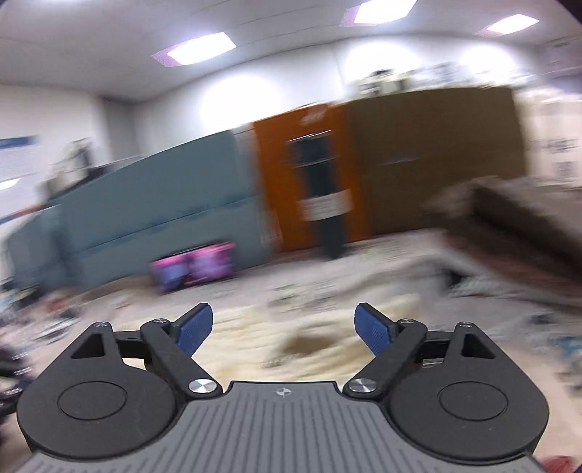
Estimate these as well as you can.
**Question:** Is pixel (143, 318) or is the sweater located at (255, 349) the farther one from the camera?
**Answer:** pixel (143, 318)

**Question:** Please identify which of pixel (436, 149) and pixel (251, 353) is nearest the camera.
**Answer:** pixel (251, 353)

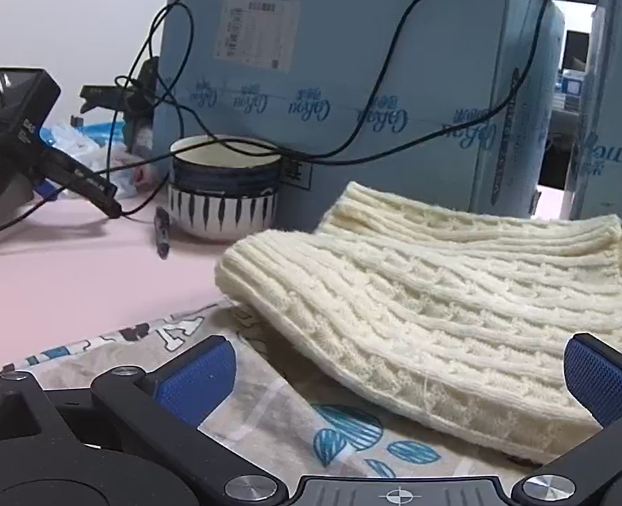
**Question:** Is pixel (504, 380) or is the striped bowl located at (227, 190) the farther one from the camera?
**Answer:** striped bowl located at (227, 190)

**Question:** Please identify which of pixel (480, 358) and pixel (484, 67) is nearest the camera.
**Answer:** pixel (480, 358)

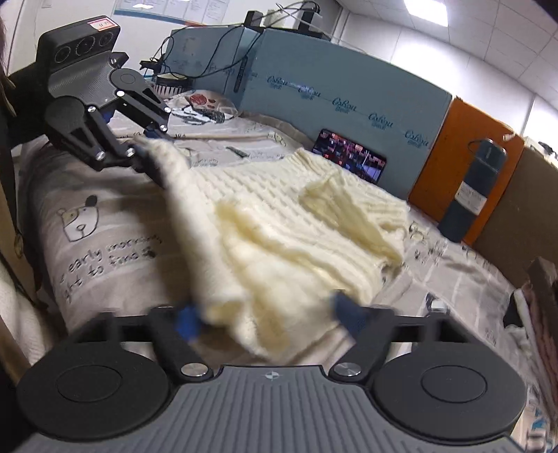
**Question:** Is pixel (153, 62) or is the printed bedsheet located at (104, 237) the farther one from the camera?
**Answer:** pixel (153, 62)

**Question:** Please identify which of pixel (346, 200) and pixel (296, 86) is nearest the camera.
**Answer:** pixel (346, 200)

